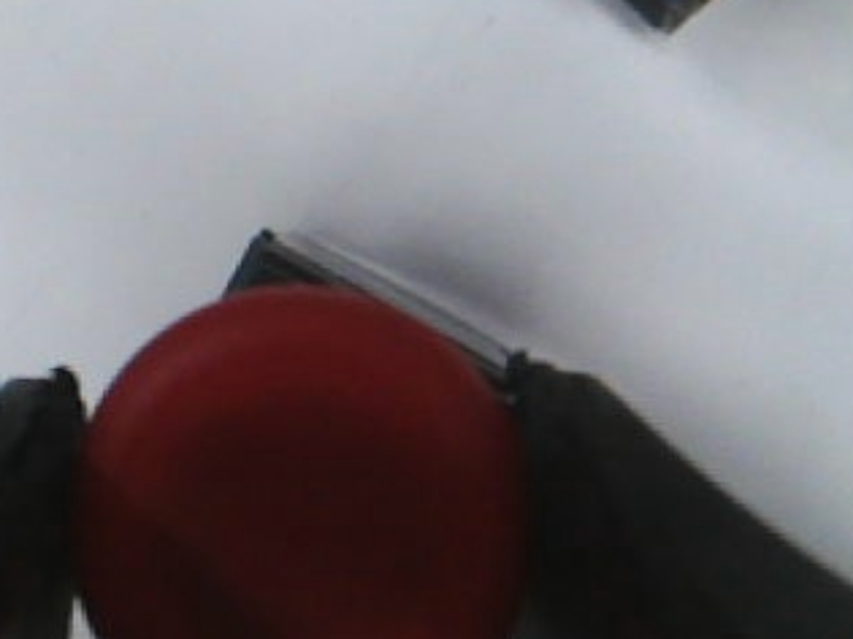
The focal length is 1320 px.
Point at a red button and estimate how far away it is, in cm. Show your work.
Pixel: (301, 540)
Opposite edges: (77, 525), (523, 525)
Span in pixels = 523 − 77 = 446 px
Real span ≈ 3.7 cm
Depth = focal length × real span / span in pixels = 1320 × 3.7 / 446 = 11.0 cm
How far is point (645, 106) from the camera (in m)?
0.18
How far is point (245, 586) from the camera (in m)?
0.11
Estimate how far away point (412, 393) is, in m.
0.11
